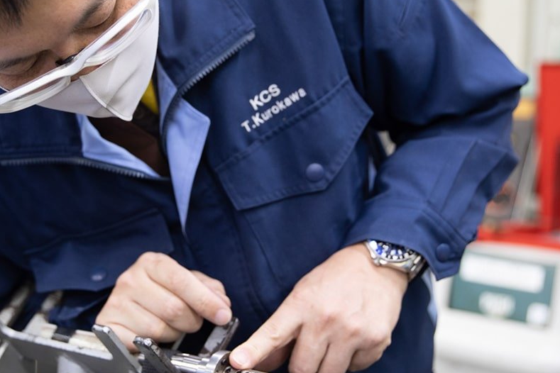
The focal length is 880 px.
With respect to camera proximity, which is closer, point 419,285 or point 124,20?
point 124,20

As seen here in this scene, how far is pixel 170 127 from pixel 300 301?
0.23 metres

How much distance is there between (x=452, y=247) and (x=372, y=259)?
103mm

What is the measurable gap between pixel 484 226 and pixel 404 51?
137 centimetres

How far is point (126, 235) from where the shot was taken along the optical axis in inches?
37.8

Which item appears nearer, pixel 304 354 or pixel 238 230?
pixel 304 354

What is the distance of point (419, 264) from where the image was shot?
0.90m

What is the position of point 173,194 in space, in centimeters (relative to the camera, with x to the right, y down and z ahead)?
(-11, 1, 94)

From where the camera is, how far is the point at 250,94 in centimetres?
94

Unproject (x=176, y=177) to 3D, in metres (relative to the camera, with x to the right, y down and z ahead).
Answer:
(-0.11, -0.01, 0.92)

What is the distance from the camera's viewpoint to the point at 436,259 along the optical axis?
35.9 inches

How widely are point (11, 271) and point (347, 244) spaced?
1.38 feet

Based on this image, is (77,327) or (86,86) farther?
(77,327)

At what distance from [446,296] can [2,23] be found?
1.57 m

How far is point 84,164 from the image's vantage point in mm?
909

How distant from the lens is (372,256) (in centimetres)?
88

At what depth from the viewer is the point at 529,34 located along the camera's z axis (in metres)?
3.53

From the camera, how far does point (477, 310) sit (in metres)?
2.00

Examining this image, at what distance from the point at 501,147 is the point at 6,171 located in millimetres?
550

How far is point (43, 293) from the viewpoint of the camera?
38.9 inches

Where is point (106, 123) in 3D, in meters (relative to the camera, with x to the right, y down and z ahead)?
(-0.19, -0.07, 0.96)
